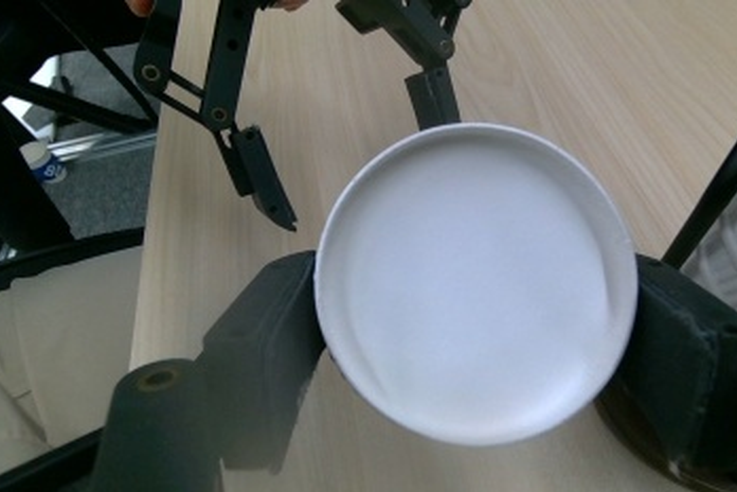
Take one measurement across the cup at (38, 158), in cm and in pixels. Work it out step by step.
Real size ≈ 12.9 cm
Edge pixels: (25, 144), (59, 182)
Apparent size = √((59 − 25)² + (182 − 144)²) = 51 px
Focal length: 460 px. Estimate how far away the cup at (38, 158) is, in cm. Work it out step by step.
Depth = focal length × real size ÷ apparent size = 460 × 12.9 ÷ 51 = 116.4 cm
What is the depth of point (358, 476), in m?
0.194
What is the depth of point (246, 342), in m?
0.068
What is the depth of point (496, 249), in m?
0.085
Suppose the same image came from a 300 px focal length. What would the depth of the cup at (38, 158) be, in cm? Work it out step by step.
Depth = focal length × real size ÷ apparent size = 300 × 12.9 ÷ 51 = 75.9 cm
